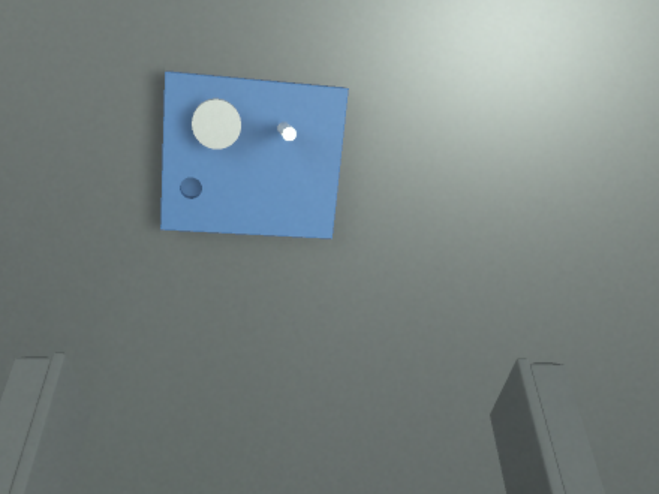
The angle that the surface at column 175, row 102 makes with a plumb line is 90 degrees.
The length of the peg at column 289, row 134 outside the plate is 2.7 centimetres.
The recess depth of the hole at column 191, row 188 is 0.7 centimetres.
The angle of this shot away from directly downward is 20 degrees.
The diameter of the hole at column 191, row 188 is 1.2 centimetres.
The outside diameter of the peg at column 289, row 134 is 0.7 centimetres.
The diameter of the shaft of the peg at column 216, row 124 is 2.6 centimetres.
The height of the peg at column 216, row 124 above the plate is 1.2 centimetres.
